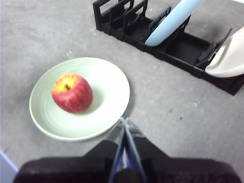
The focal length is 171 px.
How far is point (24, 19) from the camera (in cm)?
54.5
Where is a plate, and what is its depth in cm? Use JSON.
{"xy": [107, 88], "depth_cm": 38.9}
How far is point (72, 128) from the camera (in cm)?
32.6
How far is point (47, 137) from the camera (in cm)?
32.0
